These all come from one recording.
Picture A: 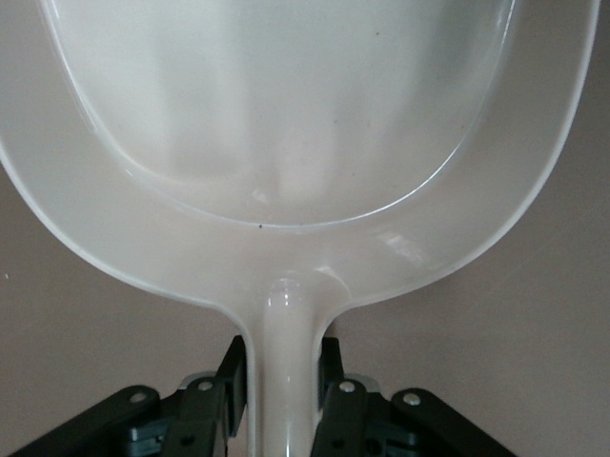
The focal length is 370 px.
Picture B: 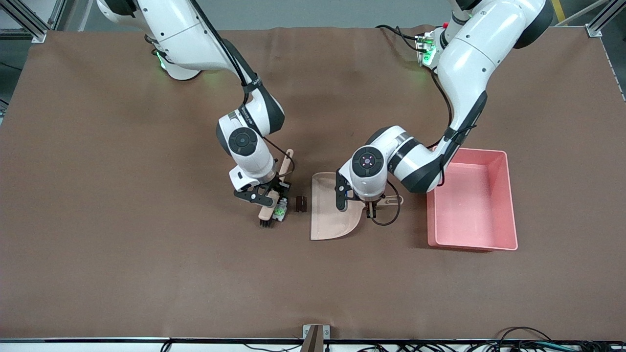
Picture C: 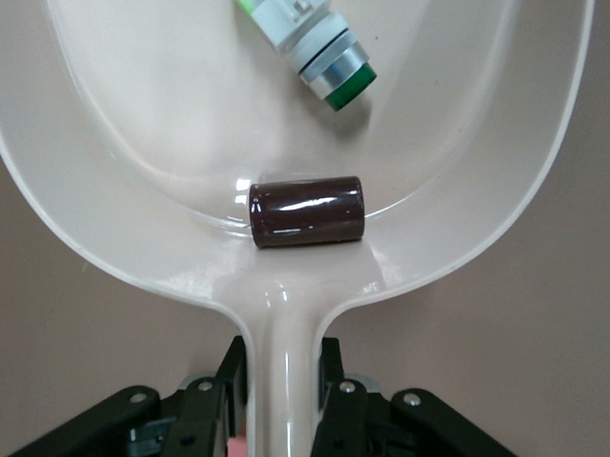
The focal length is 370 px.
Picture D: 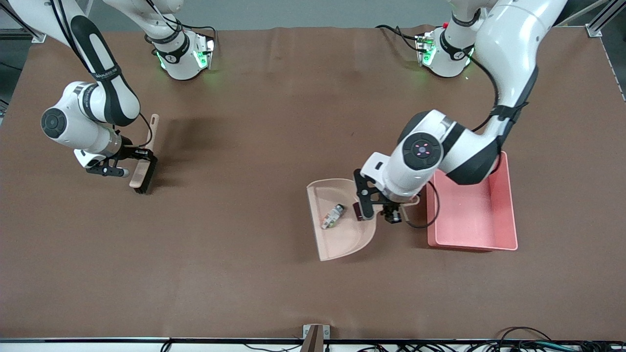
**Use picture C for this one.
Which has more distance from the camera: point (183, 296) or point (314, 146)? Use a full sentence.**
Of point (314, 146) and point (183, 296), the one sitting further away is point (314, 146).

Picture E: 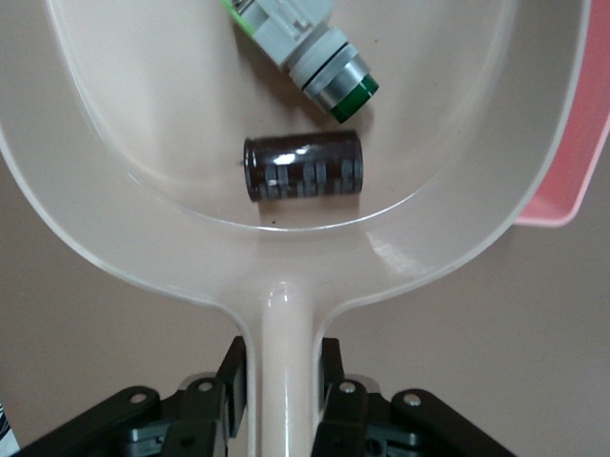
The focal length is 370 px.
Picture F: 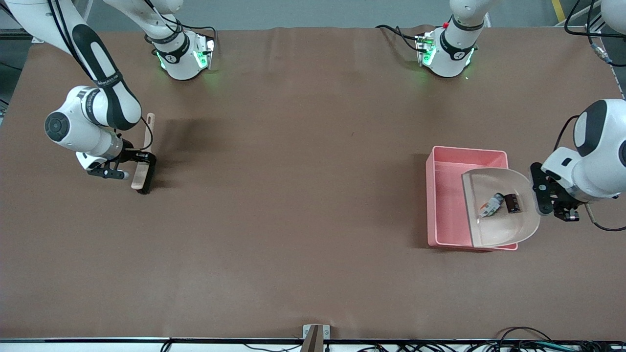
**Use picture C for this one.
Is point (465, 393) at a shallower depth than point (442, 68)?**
No.

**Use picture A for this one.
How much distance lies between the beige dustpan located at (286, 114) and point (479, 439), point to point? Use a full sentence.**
The distance from the beige dustpan located at (286, 114) to point (479, 439) is 5.6 inches.

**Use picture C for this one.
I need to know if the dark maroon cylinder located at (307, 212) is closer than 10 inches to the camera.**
Yes.

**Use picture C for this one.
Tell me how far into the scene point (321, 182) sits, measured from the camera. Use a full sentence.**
Point (321, 182) is at a depth of 6.4 inches.

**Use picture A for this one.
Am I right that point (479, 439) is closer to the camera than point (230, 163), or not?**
Yes.

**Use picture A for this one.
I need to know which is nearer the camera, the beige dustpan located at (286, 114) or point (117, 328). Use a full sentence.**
Between the beige dustpan located at (286, 114) and point (117, 328), the one more in the foreground is the beige dustpan located at (286, 114).

